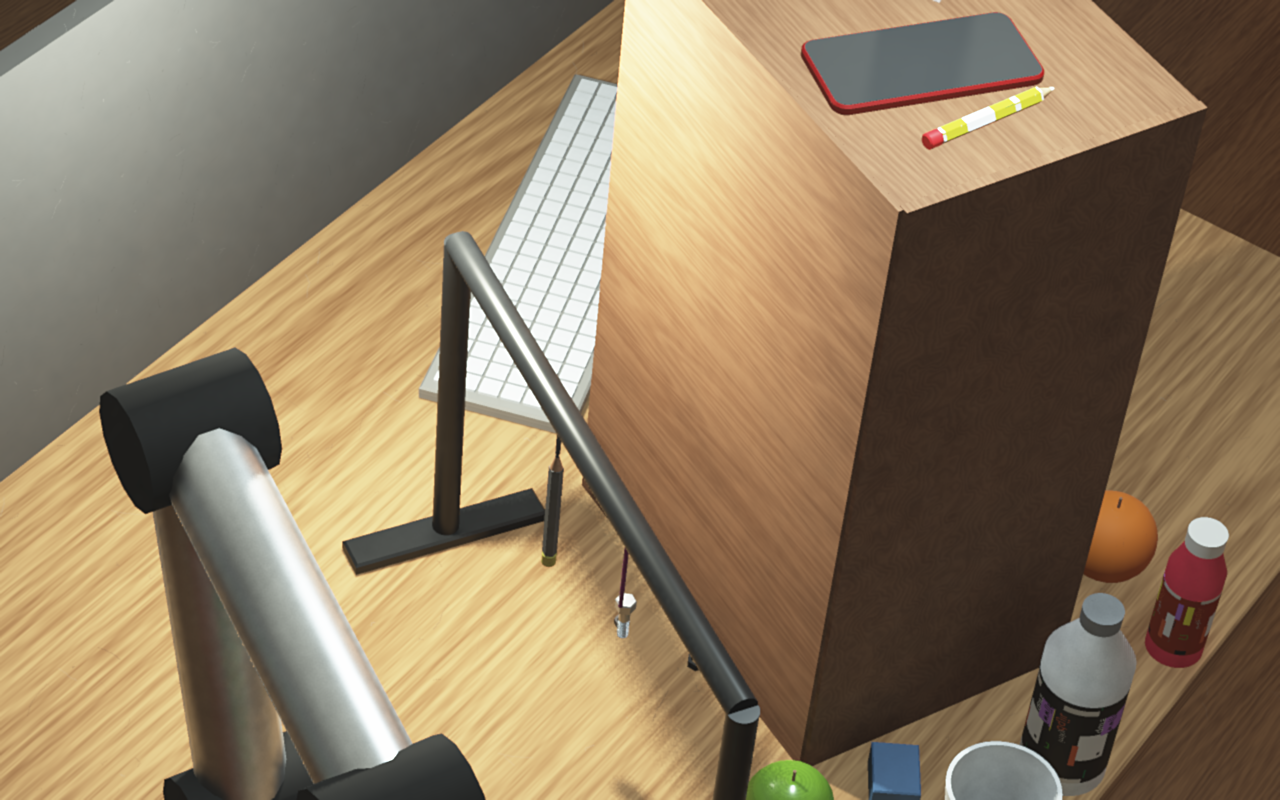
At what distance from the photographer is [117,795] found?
2181 millimetres

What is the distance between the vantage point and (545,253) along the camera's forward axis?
102.30 inches

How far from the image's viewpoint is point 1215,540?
7.424ft

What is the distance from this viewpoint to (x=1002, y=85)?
6.398 ft

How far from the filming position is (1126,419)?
253.3 centimetres

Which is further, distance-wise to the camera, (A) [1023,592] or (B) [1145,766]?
(B) [1145,766]

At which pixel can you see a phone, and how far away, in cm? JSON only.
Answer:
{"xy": [921, 63], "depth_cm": 195.6}

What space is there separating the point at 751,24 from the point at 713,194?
0.452 feet

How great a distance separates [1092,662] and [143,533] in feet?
2.415

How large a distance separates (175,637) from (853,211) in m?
0.509

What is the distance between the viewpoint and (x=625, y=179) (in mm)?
2184

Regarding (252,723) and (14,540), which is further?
(14,540)

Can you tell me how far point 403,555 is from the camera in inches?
92.62

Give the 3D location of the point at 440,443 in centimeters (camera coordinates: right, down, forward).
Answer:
(-15.0, 3.3, 229.8)

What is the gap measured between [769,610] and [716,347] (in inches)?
7.96

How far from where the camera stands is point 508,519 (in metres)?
2.384

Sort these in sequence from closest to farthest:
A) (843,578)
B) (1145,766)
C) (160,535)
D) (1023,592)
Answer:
(160,535), (843,578), (1023,592), (1145,766)

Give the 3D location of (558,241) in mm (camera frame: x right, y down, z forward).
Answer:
(-70, -135, 2611)

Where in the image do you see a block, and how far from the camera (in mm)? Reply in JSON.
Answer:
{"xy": [894, 772], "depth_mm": 2217}
